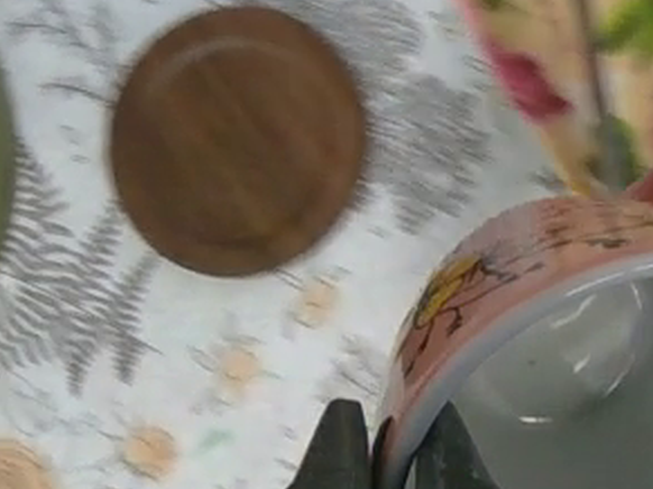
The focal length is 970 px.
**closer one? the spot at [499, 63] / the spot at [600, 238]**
I'd say the spot at [600, 238].

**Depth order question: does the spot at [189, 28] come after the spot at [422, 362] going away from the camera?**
Yes

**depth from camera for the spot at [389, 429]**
It's roughly 11.9 centimeters from the lens.

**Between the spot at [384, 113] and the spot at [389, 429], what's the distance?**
Estimated: 21.6 centimeters.

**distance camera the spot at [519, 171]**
About 31.3 centimeters from the camera.

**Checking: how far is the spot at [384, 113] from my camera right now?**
It's 32.4 centimeters away.

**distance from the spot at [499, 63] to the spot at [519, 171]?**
Roughly 3.6 centimeters in a straight line.

